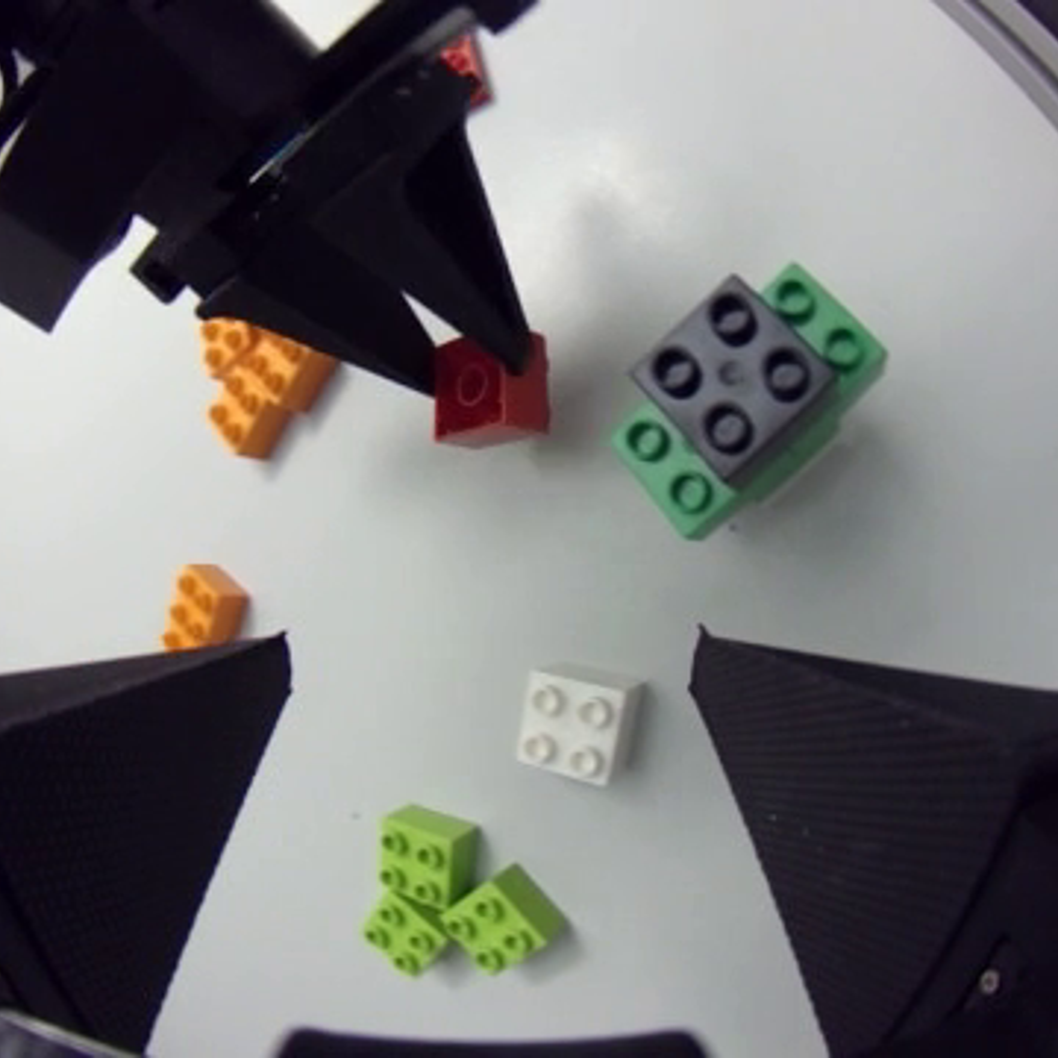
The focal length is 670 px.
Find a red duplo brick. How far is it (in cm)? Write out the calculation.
Pixel: (489, 407)
Opposite edges: (436, 389), (545, 389)
Apparent span = 545 - 436 = 109 px
True span ≈ 3.4 cm
Depth = focal length · true span / apparent span = 670 · 3.4 / 109 = 20.9 cm
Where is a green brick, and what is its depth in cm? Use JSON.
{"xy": [506, 924], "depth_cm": 19.3}
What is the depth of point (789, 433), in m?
0.12
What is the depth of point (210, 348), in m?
0.30
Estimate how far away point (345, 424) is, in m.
0.28
